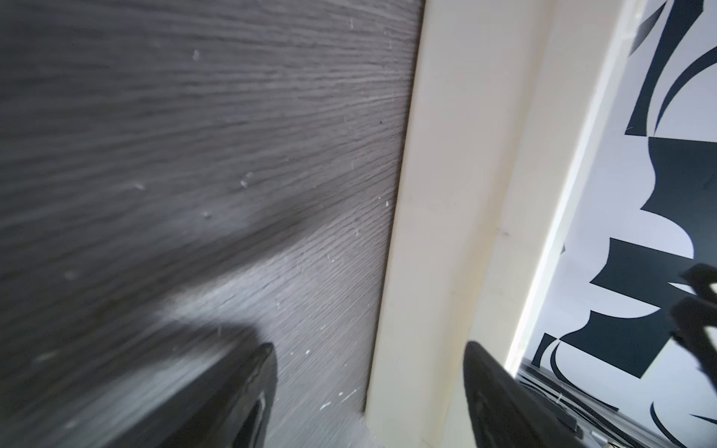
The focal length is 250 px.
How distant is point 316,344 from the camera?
0.122 m

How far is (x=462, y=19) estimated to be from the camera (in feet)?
0.341

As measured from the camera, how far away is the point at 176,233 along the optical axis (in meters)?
0.063

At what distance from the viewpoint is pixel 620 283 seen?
1.529ft

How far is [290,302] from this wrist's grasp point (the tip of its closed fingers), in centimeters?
3.5

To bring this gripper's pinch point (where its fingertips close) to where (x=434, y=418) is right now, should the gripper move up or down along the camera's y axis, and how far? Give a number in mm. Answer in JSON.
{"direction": "down", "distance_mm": 62}

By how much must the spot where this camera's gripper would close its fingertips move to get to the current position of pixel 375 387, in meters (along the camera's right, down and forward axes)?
(0.009, 0.064, 0.083)

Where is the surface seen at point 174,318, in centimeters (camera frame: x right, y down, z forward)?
(-5.1, 2.6, 6.8)

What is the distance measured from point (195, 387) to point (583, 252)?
0.624 m

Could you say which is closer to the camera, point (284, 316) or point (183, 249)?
point (183, 249)

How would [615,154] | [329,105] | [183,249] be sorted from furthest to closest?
[615,154]
[329,105]
[183,249]

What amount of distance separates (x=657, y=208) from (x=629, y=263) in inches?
4.12

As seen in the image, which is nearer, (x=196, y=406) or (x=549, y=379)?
(x=196, y=406)

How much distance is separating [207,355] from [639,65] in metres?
0.574

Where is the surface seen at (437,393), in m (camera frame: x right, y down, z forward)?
(0.043, 0.095, 0.144)

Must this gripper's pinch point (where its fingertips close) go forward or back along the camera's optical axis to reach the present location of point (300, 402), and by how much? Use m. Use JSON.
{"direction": "forward", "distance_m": 0.029}

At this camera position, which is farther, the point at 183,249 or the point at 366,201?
the point at 366,201

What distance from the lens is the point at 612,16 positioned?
0.072 m

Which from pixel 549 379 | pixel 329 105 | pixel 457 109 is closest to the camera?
pixel 329 105

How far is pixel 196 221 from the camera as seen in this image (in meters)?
0.066

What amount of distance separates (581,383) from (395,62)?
0.787 meters

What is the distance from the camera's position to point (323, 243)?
4.18 inches

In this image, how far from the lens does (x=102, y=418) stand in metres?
0.061

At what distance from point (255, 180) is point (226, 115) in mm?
18

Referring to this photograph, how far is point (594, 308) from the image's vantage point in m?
0.506

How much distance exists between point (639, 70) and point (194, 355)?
0.577 meters

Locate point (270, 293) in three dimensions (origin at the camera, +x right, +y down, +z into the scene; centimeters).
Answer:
(-3.4, 2.6, 9.2)
